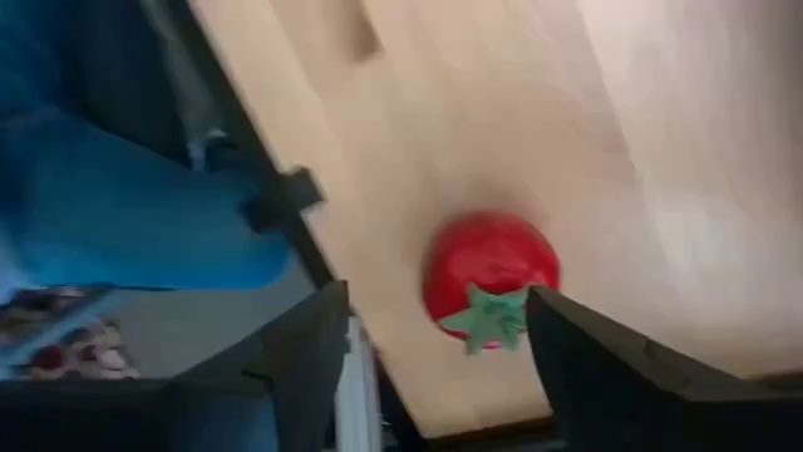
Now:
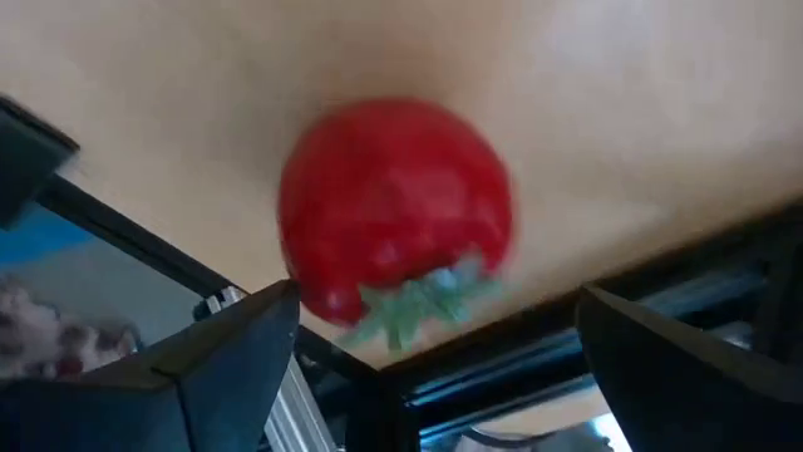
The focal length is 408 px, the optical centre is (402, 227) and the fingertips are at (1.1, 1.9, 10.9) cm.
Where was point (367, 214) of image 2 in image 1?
[480, 254]
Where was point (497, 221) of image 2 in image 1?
[546, 281]
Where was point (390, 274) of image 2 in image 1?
[483, 287]
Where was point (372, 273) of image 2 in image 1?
[473, 285]
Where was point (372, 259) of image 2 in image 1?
[477, 277]
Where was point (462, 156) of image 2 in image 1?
[536, 246]
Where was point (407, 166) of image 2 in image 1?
[506, 239]
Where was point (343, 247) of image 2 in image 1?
[462, 268]
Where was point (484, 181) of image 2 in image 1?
[545, 263]
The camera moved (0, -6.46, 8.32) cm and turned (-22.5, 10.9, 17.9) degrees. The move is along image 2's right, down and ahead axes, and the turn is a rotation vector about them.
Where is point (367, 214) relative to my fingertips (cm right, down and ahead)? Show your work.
Same point in image 1: (480, 254)
Lens distortion: small
With the camera's turn undone = (480, 254) rotated by (22.5, -10.9, -17.9) degrees = (383, 77)
Parallax in y = 77 − 214 = -137 px
Pixels from centre = 77 − 227 = -150 px
Depth = (focal length × move down − pixels from centre × move ahead) / parallax = (408 × (-6.46) − (-150) × 8.32) / (-137) = (-2635.68 − (-1248)) / (-137) = -1387.68 / (-137) = 10.1 cm
Right of the camera = (x − centre x) × depth / focal length = (367 − 402) × 10.1 / 408 = -0.9 cm
Down from the camera = (y − centre y) × depth / focal length = (214 − 227) × 10.1 / 408 = -0.3 cm
From the fingertips = (right, down, depth) − fingertips = (-0.9, -0.3, 10.1) − (1.1, 1.9, 10.9) = (-2.0, -2.2, -0.8) cm
Would closing now pinch that exact spot? no
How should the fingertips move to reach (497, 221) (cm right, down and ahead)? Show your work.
Same point in image 1: (546, 281)
Lens distortion: small
With the camera's turn undone = (546, 281) rotated by (22.5, -10.9, -17.9) degrees = (452, 86)
Parallax in y = 86 − 221 = -135 px
Pixels from centre = 86 − 227 = -141 px
Depth = (focal length × move down − pixels from centre × move ahead) / parallax = (408 × (-6.46) − (-141) × 8.32) / (-135) = (-2635.68 − (-1173.12)) / (-135) = -1462.56 / (-135) = 10.8 cm
Right of the camera = (x − centre x) × depth / focal length = (497 − 402) × 10.8 / 408 = 2.5 cm
Down from the camera = (y − centre y) × depth / focal length = (221 − 227) × 10.8 / 408 = -0.2 cm
From the fingertips = (right, down, depth) − fingertips = (2.5, -0.2, 10.8) − (1.1, 1.9, 10.9) = (1.4, -2.1, -0.1) cm
Would closing now pinch that exact spot? no
